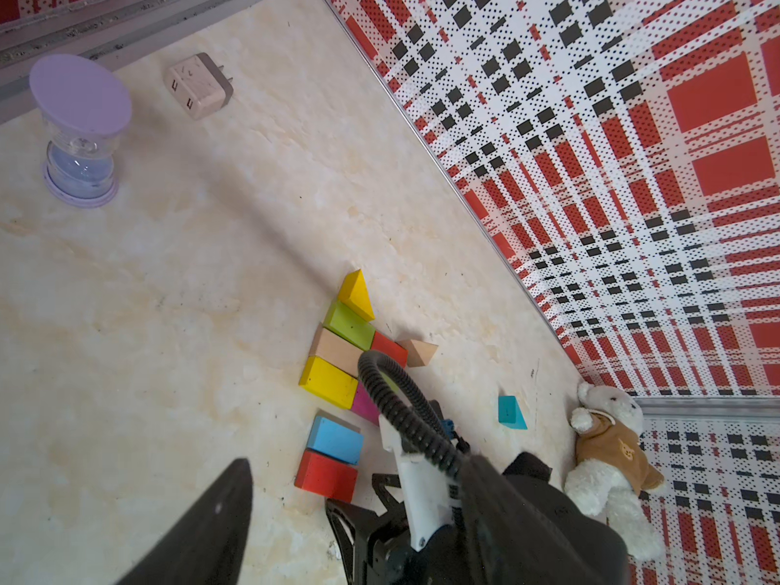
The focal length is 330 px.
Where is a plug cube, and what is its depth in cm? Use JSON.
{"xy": [201, 85], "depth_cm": 30.5}
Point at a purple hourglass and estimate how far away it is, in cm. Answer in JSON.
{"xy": [79, 131], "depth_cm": 17.7}
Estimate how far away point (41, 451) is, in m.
0.21
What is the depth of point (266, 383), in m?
0.31
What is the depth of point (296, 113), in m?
0.41
